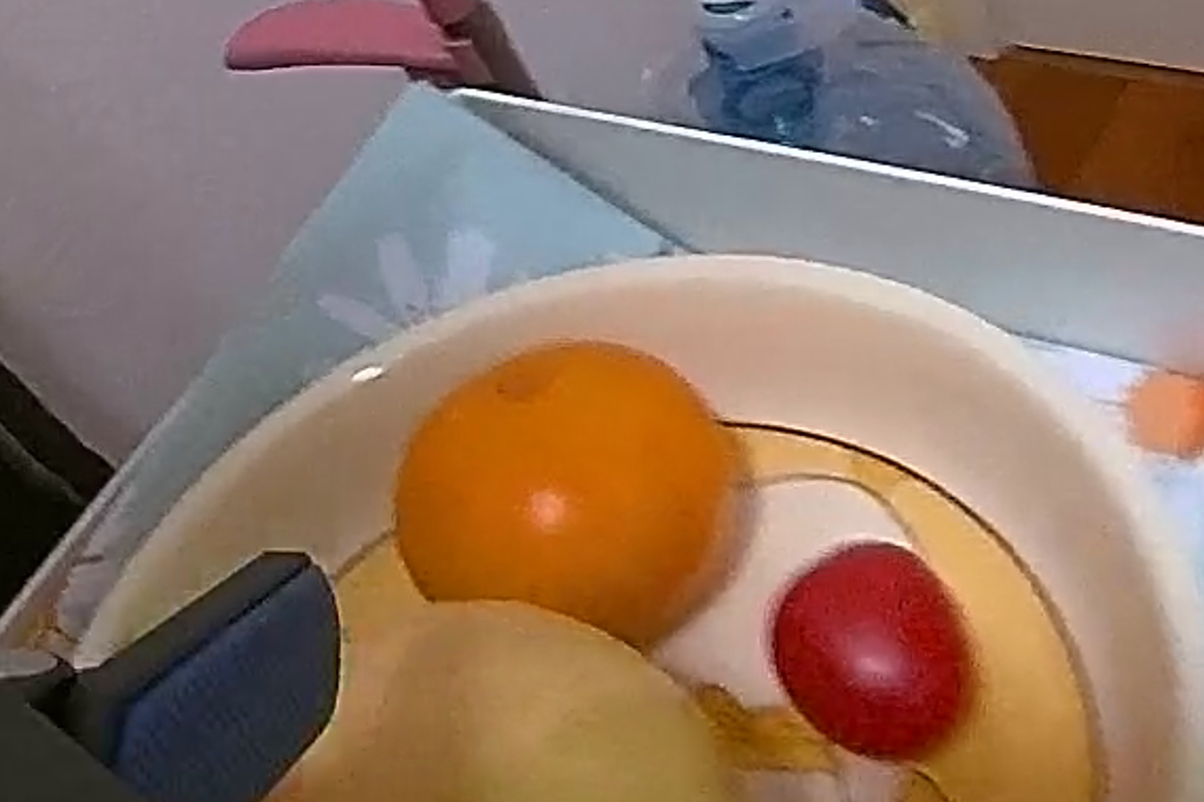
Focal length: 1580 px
Q: If this photo were rotated a quarter turn clockwise, which part would the small red fruit at 868,652 end up in, top or bottom? Return JSON.
A: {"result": "bottom"}
Q: After the wrist spins the camera 360 degrees about its viewing axis, where does the small red fruit at 868,652 appear, left or right? Return JSON.
A: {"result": "right"}
